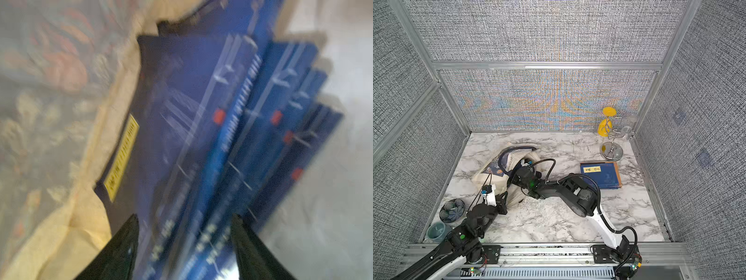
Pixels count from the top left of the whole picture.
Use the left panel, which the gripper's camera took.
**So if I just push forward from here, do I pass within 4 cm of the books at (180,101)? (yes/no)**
no

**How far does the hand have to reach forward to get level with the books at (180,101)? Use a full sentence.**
The approach-axis offset between the TCP and the books at (180,101) is 3.9 cm.

